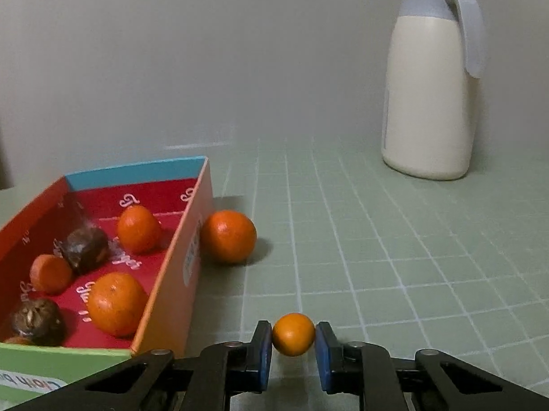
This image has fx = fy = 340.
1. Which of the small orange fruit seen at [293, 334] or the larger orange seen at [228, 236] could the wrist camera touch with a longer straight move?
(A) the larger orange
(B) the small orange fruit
A
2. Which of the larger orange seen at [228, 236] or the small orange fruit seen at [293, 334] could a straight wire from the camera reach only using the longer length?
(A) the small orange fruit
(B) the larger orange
B
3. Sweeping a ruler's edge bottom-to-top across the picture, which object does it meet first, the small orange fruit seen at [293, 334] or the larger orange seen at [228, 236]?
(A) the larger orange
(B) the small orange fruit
B
